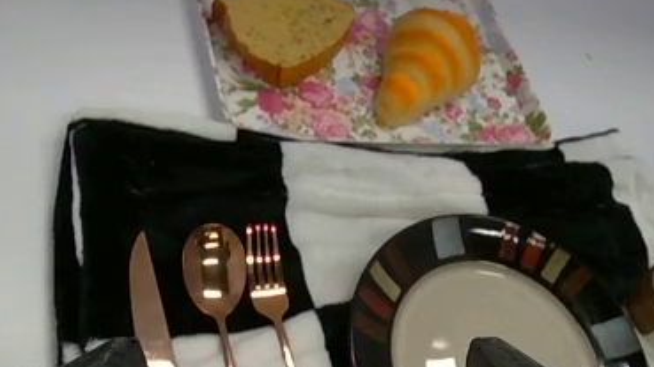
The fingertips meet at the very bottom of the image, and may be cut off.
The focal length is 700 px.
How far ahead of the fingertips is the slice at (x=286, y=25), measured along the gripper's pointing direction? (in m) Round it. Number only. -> 0.41
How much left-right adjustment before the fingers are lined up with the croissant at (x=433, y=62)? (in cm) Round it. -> right by 9
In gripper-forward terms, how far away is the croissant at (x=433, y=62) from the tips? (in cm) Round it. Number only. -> 39
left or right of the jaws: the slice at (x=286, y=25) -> left
